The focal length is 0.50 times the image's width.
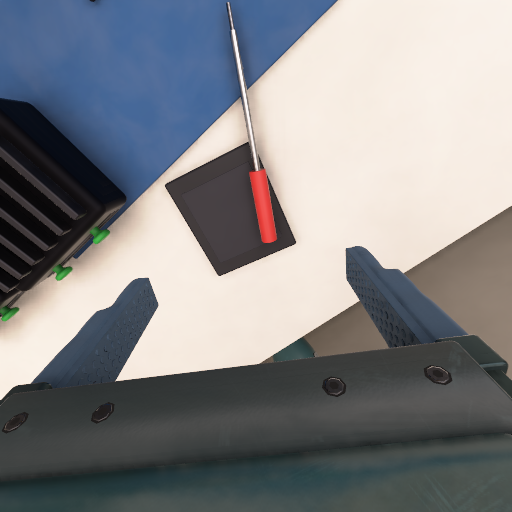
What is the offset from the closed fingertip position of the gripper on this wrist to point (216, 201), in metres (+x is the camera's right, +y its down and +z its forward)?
(-0.040, -0.075, 0.151)

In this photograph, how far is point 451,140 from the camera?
0.28 m

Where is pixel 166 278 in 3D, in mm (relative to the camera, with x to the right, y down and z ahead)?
(-119, 30, 352)

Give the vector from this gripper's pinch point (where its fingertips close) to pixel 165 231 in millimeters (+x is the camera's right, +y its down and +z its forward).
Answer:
(-106, -43, 173)

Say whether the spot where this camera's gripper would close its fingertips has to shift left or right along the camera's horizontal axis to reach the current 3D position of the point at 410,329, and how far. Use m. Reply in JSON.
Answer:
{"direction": "right", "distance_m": 0.053}

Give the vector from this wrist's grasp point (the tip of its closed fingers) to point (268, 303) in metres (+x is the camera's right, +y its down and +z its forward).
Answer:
(0.022, 0.053, 0.217)

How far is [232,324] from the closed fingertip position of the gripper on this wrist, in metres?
0.25

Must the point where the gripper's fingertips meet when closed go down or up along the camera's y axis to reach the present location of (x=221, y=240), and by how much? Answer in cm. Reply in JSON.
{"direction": "up", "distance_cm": 3.1}

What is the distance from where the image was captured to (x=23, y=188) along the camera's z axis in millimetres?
240

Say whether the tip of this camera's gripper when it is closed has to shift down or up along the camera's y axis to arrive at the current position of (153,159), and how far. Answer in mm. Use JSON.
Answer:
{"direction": "up", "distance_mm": 117}

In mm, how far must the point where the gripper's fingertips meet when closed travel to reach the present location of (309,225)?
191

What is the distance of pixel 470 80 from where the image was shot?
262 mm

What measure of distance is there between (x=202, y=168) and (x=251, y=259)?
0.12 m

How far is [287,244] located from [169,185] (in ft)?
0.50

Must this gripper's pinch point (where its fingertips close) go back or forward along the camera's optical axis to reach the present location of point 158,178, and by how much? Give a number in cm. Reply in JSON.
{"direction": "forward", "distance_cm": 14.7}

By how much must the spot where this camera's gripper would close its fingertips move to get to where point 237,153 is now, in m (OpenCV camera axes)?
(-0.015, -0.122, 0.131)

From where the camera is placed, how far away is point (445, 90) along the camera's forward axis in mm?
266

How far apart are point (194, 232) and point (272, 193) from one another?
4.08 inches

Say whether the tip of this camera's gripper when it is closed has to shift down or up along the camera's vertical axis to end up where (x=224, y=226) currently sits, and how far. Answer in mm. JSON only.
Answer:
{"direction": "up", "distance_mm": 48}

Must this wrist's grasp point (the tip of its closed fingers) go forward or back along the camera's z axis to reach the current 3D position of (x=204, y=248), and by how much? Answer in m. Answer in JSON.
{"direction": "forward", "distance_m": 0.176}
